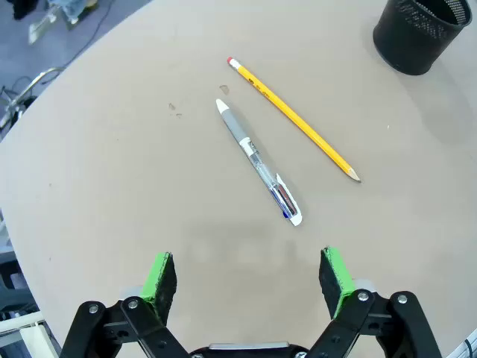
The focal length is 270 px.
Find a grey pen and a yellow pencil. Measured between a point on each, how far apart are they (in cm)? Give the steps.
Grey pen: at (280, 193), depth ≈ 23.9 cm
Yellow pencil: at (264, 89), depth ≈ 25.5 cm
Difference in the image plane ≈ 10.2 cm
Depth difference = 25.5 − 23.9 = 1.6 cm
Straight-line distance = √(difference in the image plane² + depth difference²) = √(10.2² + 1.6²) = 10.3 cm
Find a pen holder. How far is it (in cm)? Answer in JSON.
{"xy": [413, 31], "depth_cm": 17.9}
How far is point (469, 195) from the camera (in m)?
0.212
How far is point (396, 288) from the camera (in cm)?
21.4
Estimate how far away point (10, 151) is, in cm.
30.8
